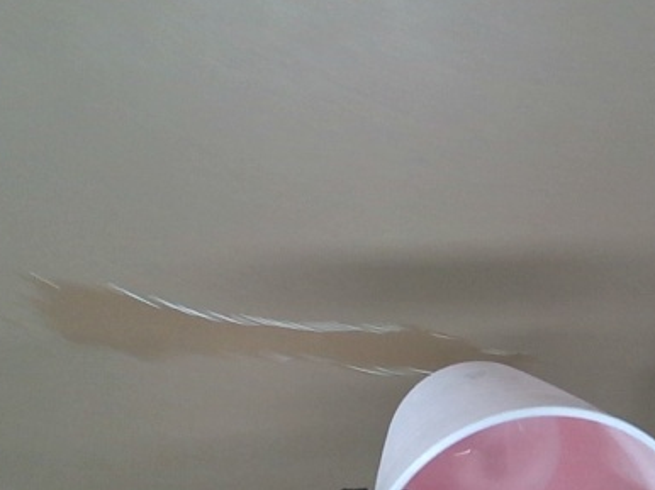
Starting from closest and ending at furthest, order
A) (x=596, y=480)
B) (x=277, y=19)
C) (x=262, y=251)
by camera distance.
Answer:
1. (x=596, y=480)
2. (x=277, y=19)
3. (x=262, y=251)

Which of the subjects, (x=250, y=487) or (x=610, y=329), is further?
(x=250, y=487)

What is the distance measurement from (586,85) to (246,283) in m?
0.21

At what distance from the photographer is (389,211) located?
0.36m

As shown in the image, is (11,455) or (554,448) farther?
(11,455)

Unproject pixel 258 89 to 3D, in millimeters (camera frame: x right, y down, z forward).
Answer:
(-35, -81, 356)

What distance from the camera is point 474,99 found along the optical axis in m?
0.34

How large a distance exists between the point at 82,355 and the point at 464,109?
256 millimetres

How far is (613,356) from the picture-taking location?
36.2 centimetres

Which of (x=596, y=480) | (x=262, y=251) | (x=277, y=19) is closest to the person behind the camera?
(x=596, y=480)

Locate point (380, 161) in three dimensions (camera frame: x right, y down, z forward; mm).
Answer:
(29, -45, 357)

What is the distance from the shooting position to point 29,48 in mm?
365

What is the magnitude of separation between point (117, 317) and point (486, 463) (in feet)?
0.81

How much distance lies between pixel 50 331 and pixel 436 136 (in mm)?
244

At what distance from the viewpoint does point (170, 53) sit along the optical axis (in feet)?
1.17

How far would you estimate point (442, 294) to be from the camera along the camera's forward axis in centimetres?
36.6

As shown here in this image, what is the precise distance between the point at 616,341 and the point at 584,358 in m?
0.02

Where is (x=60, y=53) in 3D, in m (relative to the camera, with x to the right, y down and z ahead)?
(-0.136, -0.098, 0.364)

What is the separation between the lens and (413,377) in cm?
37.6

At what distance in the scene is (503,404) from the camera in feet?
0.46

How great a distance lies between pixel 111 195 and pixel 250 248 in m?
0.08

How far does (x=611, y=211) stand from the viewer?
34.7 cm
